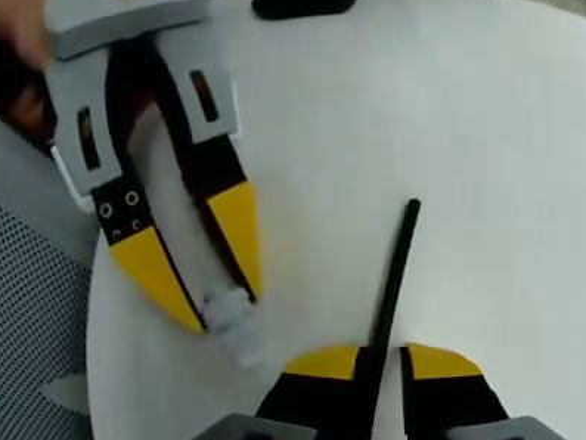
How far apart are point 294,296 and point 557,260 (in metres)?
0.14

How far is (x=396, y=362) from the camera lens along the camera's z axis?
0.390 feet

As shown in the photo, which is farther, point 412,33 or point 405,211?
point 412,33

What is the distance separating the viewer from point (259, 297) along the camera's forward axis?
5.26 inches

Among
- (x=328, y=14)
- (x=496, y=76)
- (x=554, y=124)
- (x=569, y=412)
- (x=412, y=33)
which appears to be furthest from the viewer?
(x=328, y=14)

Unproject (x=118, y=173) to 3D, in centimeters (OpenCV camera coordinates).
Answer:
(-7.0, -1.6, 10.8)

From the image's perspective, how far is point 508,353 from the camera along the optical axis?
0.11 meters

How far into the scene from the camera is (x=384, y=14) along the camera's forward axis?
0.23 m

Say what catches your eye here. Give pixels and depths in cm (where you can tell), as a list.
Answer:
- cable (394, 270)
- gland (232, 328): 12.9 cm

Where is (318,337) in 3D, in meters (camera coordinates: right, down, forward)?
(0.009, 0.051, 0.129)

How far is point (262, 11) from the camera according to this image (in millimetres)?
244

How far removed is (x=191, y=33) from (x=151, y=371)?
15.8cm

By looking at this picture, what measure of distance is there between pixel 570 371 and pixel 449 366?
9.3cm

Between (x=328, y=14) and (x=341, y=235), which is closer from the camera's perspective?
(x=341, y=235)

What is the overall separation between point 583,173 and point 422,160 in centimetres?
11.8

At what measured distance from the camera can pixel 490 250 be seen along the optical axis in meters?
0.13

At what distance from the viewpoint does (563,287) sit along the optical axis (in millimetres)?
113

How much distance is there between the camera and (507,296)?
0.12m
